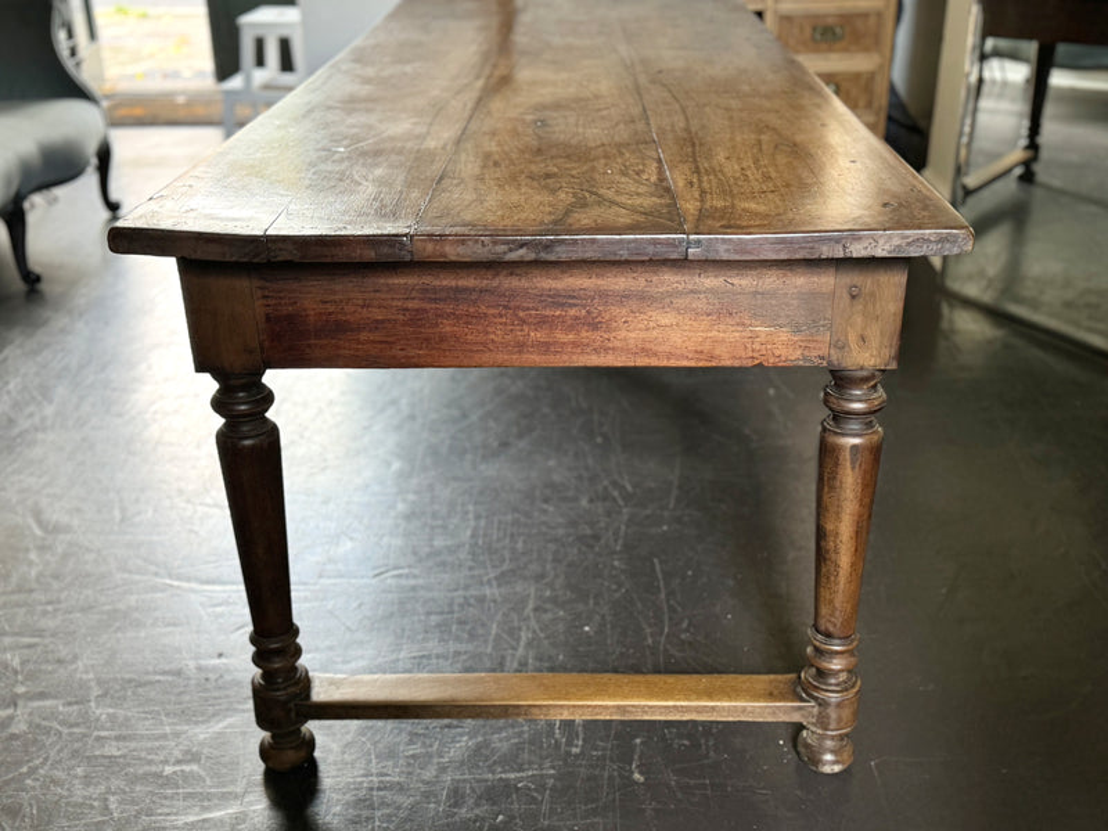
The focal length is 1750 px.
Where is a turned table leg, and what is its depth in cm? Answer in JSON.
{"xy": [841, 564], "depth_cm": 223.6}
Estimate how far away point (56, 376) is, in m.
3.595
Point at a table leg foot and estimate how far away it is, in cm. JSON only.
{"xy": [830, 702], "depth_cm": 229.2}
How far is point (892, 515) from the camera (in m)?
2.922
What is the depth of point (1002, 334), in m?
3.753
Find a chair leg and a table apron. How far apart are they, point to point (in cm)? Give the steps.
Chair leg: pixel (104, 175), depth ≈ 472.7 cm
Table apron: pixel (544, 315), depth ≈ 206.3 cm
Offset across the image ≈ 131.5 cm
Depth offset = 472.7 − 206.3 = 266.4 cm
Total distance = √(offset across the image² + depth offset²) = √(131.5² + 266.4²) = 297.1 cm
